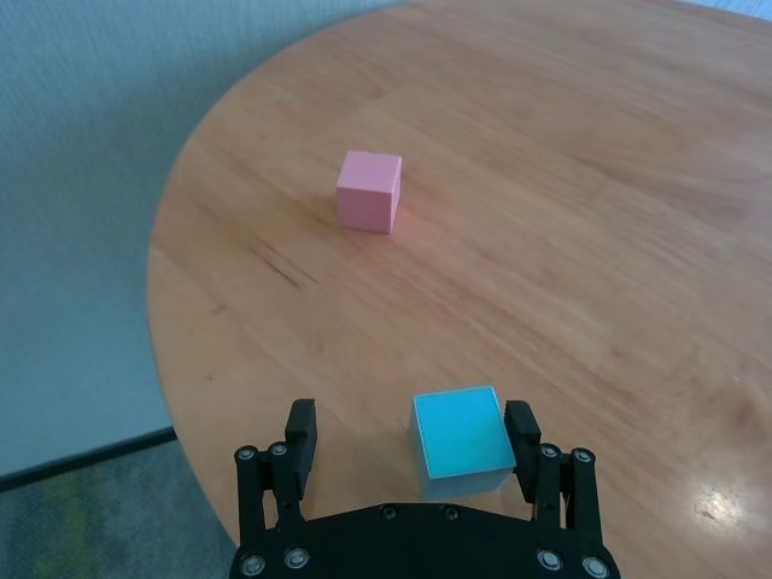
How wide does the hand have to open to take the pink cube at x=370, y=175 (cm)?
3.2 centimetres

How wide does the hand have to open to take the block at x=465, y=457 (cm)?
3.1 centimetres

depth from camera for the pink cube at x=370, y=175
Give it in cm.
24.8 centimetres

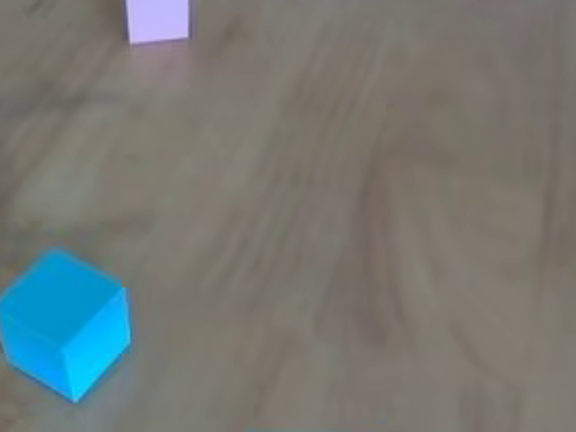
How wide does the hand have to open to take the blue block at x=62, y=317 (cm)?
4.1 centimetres

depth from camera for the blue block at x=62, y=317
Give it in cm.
25.1 centimetres

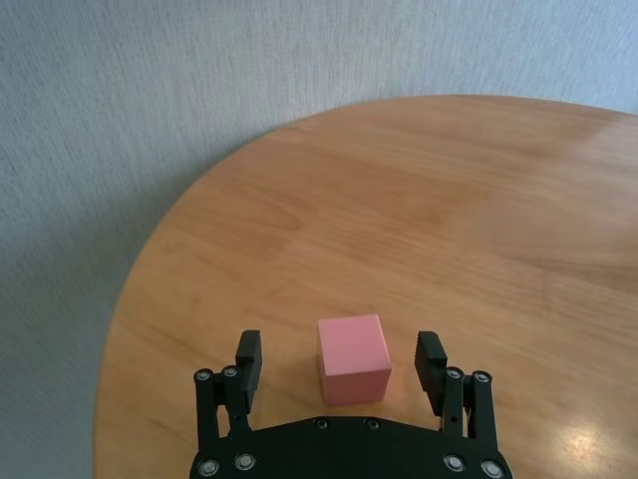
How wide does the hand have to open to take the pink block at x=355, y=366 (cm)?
3.1 centimetres

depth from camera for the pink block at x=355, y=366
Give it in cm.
17.3 centimetres

